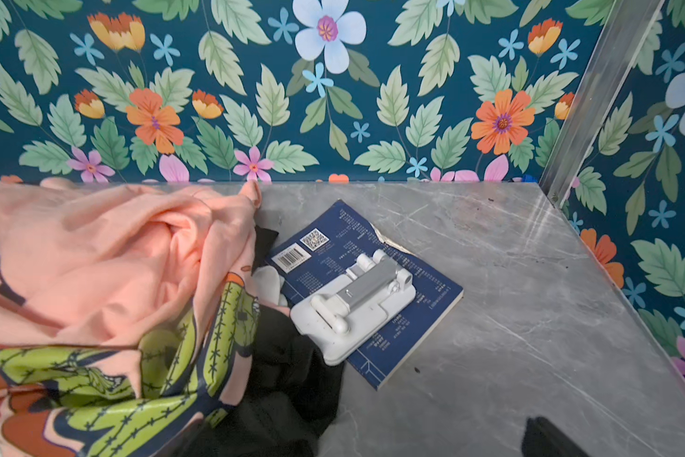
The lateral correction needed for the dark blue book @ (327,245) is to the left.
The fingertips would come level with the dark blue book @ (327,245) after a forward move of twenty-six centimetres.
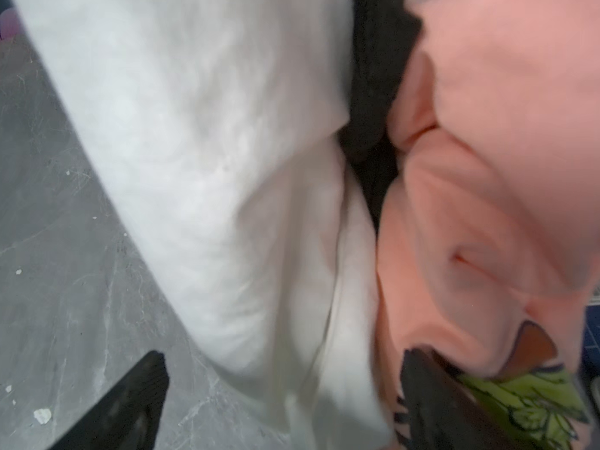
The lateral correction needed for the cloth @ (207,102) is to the left.
